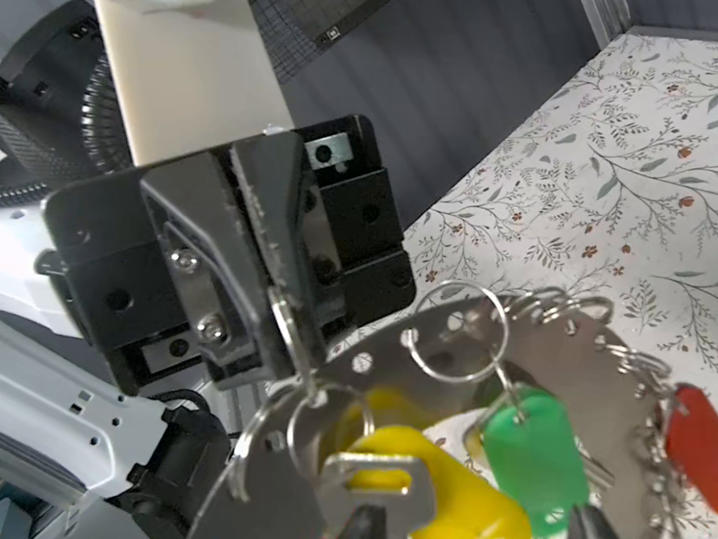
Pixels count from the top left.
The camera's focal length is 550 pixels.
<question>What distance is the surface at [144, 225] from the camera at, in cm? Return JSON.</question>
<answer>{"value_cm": 17.6}</answer>
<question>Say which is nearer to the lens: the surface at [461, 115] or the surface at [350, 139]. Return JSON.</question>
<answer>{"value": "surface at [350, 139]"}</answer>
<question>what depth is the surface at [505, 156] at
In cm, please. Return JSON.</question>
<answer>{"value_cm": 74.7}</answer>
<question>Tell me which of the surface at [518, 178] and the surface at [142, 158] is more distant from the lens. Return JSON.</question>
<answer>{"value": "surface at [518, 178]"}</answer>
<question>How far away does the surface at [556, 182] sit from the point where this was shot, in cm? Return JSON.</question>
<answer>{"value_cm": 63.6}</answer>
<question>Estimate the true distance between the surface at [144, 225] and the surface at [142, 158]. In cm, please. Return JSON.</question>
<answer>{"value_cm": 2.4}</answer>
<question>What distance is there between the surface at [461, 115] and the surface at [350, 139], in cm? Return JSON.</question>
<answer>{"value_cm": 67.0}</answer>
